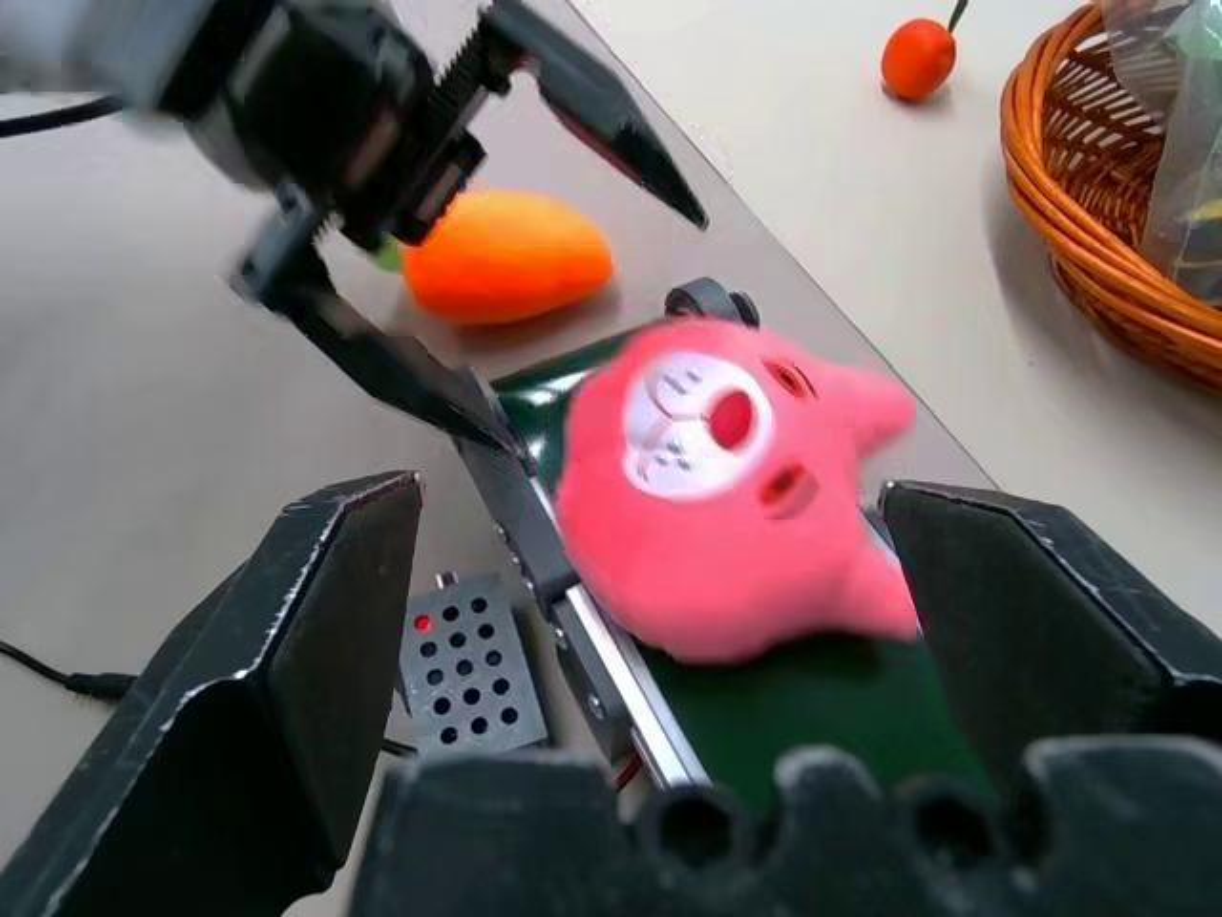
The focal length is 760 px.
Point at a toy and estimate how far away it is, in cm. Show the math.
Position in the image: (718, 444)
Edge pixels: (733, 322), (739, 660)
Size in the image = √((739 − 733)² + (660 − 322)²) = 338 px
Actual size ≈ 9.9 cm
Distance = focal length × actual size / size in the image = 760 × 9.9 / 338 = 22.3 cm
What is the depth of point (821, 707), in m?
0.205
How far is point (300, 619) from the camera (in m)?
0.062
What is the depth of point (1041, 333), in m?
0.369
